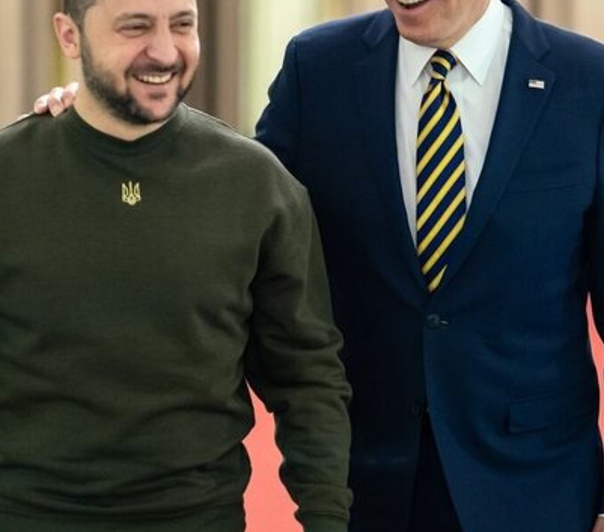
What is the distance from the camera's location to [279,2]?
1293 cm

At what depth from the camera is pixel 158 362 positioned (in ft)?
8.22

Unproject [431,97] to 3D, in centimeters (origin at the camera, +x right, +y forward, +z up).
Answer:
(20, 290, 26)

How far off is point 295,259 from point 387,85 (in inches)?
17.4

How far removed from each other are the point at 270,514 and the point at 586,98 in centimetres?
354

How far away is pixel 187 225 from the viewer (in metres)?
2.53

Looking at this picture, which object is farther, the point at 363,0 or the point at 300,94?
the point at 363,0

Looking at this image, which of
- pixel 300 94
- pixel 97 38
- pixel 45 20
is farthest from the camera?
pixel 45 20

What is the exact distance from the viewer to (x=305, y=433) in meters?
2.61

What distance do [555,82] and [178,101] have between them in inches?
25.9

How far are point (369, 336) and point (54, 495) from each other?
600mm

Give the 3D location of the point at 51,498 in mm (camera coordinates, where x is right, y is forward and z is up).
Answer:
(-331, 2518, -307)

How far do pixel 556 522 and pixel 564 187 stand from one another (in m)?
0.50

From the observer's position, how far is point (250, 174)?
8.50 ft

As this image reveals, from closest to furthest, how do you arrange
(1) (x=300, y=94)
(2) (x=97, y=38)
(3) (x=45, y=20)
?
(2) (x=97, y=38) → (1) (x=300, y=94) → (3) (x=45, y=20)

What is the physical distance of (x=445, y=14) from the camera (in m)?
2.80

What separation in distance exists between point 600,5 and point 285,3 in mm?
2146

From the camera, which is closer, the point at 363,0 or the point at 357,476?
the point at 357,476

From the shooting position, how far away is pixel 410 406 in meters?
2.87

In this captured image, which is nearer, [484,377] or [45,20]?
[484,377]

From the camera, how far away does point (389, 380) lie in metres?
2.89

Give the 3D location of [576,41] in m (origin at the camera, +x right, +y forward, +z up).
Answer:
(0.42, 2.92, 0.35)

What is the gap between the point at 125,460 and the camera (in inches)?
99.1
